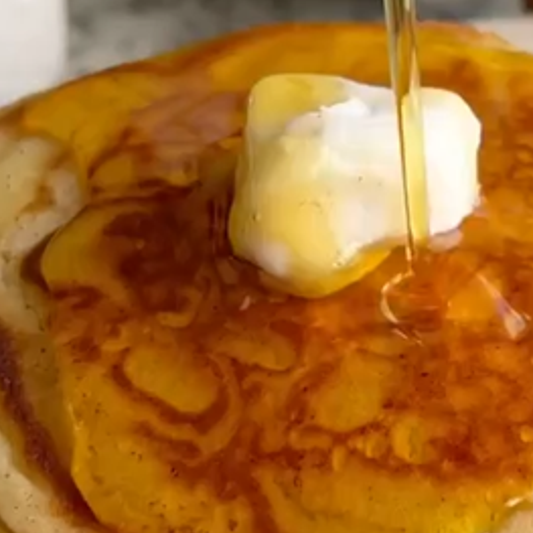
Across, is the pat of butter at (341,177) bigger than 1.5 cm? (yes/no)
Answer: Yes.
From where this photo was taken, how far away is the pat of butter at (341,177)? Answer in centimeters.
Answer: 36.6 cm.
